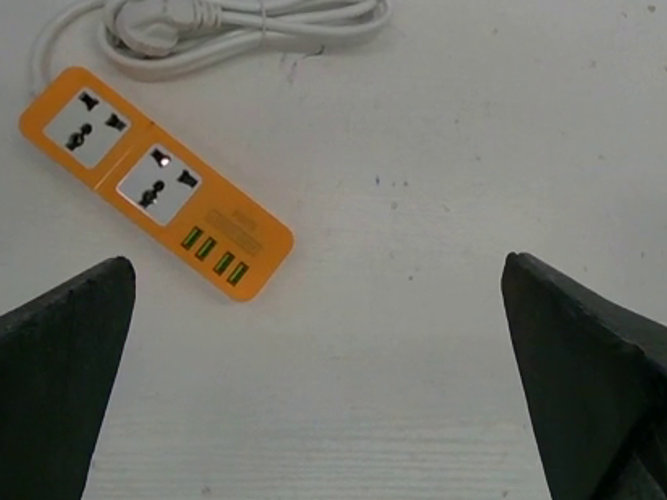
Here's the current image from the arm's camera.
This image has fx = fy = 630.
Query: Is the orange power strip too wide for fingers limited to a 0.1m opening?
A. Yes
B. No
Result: B
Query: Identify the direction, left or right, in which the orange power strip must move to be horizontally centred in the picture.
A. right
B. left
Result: A
